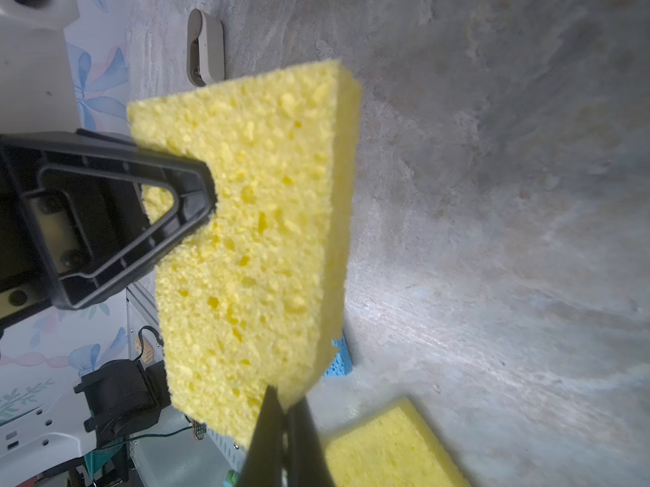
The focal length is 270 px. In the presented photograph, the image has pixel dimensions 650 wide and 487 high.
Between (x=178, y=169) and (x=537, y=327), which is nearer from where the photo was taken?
(x=178, y=169)

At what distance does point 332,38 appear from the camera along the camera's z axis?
8.53 inches

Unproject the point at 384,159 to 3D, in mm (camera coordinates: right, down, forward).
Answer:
(41, -57, 207)

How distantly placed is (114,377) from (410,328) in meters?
0.370

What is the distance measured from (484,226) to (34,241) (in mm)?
225

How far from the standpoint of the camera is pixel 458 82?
0.579 feet

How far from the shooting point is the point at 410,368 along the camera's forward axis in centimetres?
21.6

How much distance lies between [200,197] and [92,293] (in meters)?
0.061

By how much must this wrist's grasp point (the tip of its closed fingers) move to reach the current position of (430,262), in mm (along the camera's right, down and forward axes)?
(85, -38, 106)

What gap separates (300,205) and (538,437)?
0.200 metres

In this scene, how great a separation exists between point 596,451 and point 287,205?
0.678ft

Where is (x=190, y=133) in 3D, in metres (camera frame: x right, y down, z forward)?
(-0.043, -0.033, 0.081)

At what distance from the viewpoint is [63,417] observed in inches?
10.92

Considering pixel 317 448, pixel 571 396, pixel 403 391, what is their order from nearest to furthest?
pixel 317 448 < pixel 571 396 < pixel 403 391

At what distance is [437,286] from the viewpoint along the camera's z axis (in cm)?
19.7

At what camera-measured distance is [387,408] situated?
220 millimetres

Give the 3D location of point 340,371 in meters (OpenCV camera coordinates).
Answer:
(0.011, 0.100, 0.232)

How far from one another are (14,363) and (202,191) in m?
0.712

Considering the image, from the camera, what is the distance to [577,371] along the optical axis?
0.165 meters

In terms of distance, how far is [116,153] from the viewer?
0.084 m

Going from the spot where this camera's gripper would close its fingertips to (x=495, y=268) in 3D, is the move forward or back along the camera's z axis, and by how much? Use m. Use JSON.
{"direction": "forward", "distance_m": 0.085}

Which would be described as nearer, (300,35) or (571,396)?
(571,396)

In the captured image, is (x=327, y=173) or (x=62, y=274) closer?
(x=327, y=173)

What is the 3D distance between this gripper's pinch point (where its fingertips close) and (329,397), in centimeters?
19.5

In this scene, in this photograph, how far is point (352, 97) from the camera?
7.3 cm

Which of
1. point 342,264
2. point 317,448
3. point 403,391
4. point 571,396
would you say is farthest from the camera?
point 403,391

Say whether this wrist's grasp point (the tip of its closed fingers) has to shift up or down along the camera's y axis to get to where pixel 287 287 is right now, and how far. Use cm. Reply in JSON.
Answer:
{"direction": "up", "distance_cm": 3.8}
